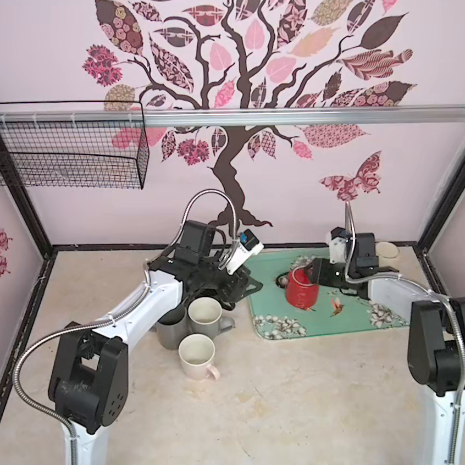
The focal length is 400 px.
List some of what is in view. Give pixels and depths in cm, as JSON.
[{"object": "black wire basket", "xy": [113, 153], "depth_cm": 81.3}]
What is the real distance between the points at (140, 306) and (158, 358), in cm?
42.8
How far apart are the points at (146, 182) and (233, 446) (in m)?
0.620
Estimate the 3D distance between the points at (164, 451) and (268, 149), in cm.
77.7
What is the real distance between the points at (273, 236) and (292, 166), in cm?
23.8
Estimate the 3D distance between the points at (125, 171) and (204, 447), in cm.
62.0
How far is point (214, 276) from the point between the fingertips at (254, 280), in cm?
14.3
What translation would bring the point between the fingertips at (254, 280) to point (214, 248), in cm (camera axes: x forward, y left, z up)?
-13.1, 8.8, 6.1
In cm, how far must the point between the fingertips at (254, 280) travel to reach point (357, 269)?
22.3
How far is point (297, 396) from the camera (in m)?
0.934
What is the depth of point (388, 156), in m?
1.072
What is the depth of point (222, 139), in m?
1.016
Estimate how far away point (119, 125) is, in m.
0.933
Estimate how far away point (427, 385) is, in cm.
61.2
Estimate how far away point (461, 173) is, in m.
1.058
